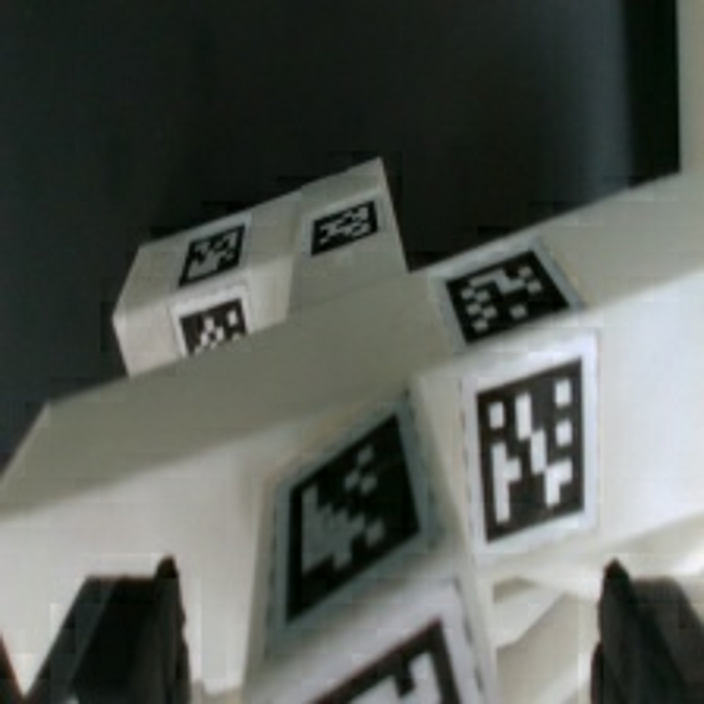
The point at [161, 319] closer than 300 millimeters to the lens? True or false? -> True.
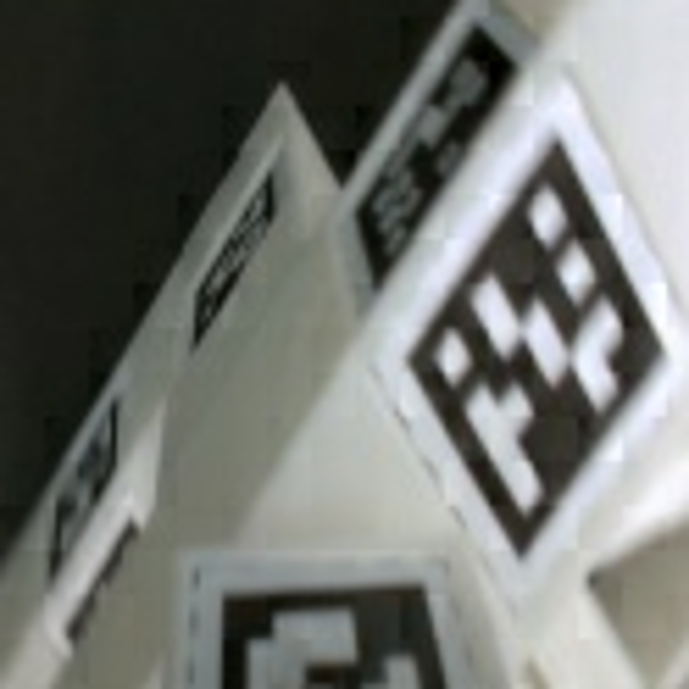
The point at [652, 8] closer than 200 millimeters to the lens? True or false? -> True.
